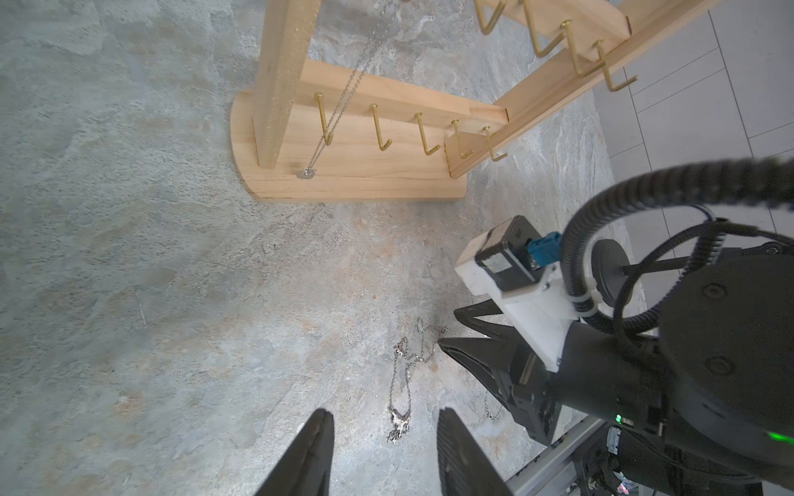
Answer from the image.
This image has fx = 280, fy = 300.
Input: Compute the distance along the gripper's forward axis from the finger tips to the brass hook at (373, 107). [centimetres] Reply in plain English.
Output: Projected onto the approach axis, the distance from the fingertips to the brass hook at (373, 107) comes to 14.9 centimeters.
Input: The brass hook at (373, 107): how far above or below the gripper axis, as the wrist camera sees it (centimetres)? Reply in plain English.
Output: The gripper's vertical error to the brass hook at (373, 107), expressed in its own frame, is 8.9 centimeters up.
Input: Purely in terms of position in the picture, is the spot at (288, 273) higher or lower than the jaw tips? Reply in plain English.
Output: The spot at (288, 273) is higher in the picture.
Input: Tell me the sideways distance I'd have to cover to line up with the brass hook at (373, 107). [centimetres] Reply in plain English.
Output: Compared with the fingertips, the brass hook at (373, 107) sits off to the side by 0.8 centimeters left.
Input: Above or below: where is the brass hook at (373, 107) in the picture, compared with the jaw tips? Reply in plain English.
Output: The brass hook at (373, 107) appears above the jaw tips in the picture.
